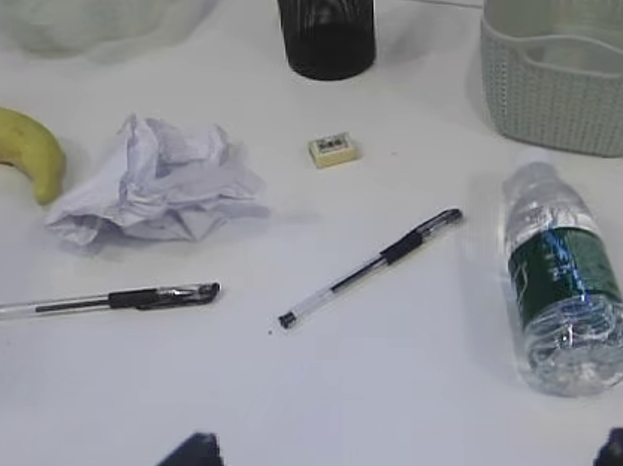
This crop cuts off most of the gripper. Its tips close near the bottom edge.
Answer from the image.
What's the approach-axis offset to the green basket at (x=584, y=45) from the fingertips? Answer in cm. About 40.5 centimeters.
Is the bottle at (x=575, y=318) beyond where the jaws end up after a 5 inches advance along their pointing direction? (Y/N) Y
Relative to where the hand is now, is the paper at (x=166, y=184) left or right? My answer: left.
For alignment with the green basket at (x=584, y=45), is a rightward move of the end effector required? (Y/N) Y
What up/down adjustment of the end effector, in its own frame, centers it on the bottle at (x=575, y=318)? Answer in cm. Go 9.6 centimeters down.
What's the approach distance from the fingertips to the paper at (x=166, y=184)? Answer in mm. About 346 millimeters.
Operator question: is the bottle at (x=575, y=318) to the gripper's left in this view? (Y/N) N
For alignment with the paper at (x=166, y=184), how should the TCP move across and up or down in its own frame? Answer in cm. It's 14.3 centimeters left and 5.1 centimeters down.
